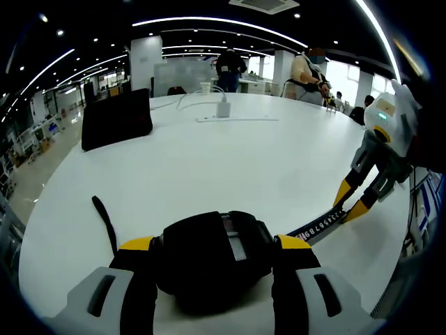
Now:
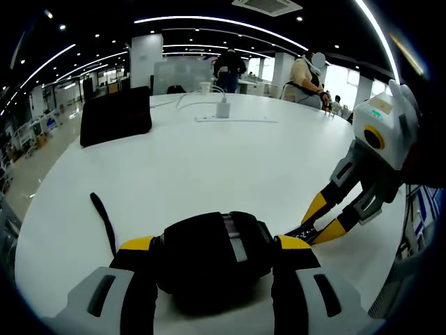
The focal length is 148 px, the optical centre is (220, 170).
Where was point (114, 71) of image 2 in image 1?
[114, 74]
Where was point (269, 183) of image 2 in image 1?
[271, 181]
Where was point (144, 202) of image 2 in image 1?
[146, 203]
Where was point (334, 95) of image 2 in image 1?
[335, 92]
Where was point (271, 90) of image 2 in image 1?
[272, 88]
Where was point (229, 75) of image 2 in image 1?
[230, 74]
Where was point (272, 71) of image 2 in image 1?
[272, 69]
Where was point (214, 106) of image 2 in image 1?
[214, 106]
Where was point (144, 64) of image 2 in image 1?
[144, 66]
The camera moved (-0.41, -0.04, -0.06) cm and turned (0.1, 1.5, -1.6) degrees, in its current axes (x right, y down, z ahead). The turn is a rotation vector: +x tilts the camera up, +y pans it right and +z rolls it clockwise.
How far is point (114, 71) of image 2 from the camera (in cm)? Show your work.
In image 1: (114, 74)
Lens distortion: too large to triangulate
Depth: about 346.0 cm
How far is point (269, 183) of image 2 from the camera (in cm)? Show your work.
In image 1: (271, 181)
Lens distortion: small
Corrected for the turn = (271, 181) rotated by (-0.1, -1.5, 1.6) degrees = (266, 183)
Disparity in x = 266 - 269 = -3 px, too small to triangulate
Depth: about 24.1 cm
